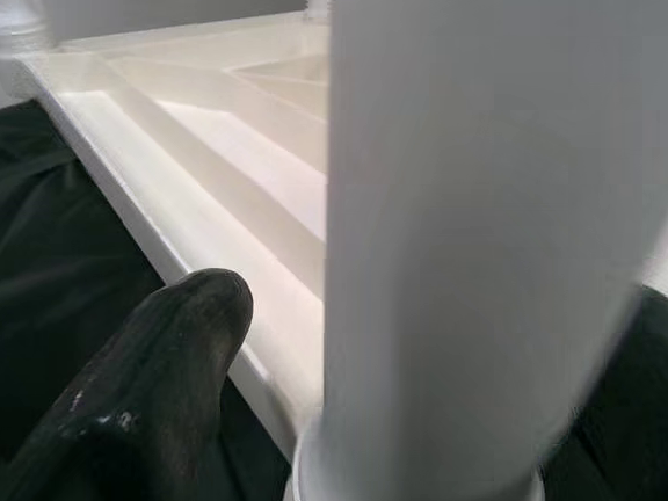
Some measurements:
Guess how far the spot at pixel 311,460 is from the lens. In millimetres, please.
80 mm
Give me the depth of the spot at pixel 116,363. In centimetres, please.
6.1 cm
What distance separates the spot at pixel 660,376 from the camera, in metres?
0.063 m
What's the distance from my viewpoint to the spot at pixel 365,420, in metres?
0.063 m
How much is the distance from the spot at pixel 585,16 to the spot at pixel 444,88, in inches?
0.5 in
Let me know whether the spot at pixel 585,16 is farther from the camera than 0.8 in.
yes
